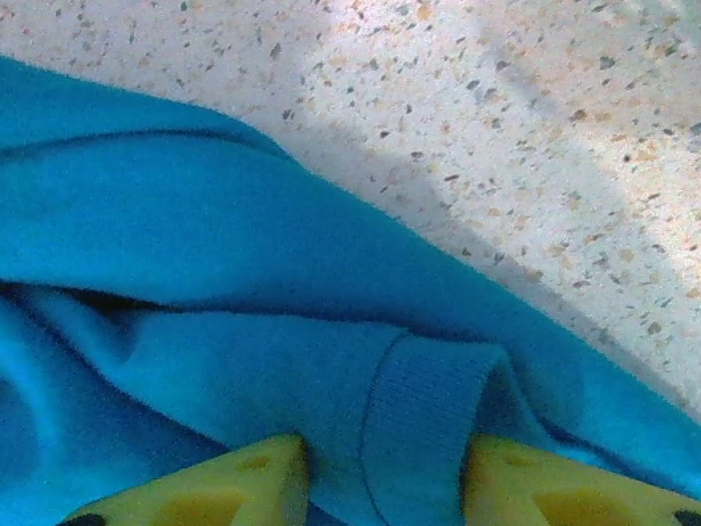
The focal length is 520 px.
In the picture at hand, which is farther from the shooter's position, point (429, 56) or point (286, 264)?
point (429, 56)

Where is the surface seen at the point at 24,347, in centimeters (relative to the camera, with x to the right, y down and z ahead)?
(-6.9, 1.8, 11.3)

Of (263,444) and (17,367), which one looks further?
(17,367)

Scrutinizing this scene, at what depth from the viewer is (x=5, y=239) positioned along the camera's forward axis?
0.109 meters

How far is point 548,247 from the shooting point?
121mm

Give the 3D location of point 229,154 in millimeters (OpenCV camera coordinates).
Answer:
(-24, -22, 107)

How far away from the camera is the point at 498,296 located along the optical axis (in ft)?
0.342

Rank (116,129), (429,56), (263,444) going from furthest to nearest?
1. (429,56)
2. (116,129)
3. (263,444)

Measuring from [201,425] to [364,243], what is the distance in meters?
0.048

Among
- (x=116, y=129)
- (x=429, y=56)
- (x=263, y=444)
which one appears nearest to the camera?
(x=263, y=444)

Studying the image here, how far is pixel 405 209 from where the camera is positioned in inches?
5.09

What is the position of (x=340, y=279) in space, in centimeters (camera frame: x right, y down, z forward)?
(-0.2, 0.3, 10.2)

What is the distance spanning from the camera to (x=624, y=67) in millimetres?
121

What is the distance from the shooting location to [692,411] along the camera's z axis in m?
0.112

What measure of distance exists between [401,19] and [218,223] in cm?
7.4

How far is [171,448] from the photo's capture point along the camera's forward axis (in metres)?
0.109

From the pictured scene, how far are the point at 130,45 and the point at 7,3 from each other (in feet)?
0.146

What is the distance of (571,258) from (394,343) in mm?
54

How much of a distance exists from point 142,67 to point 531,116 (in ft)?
0.350

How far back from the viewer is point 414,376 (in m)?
0.088

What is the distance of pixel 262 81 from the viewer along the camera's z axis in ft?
0.460

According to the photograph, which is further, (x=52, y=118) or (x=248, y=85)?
(x=248, y=85)
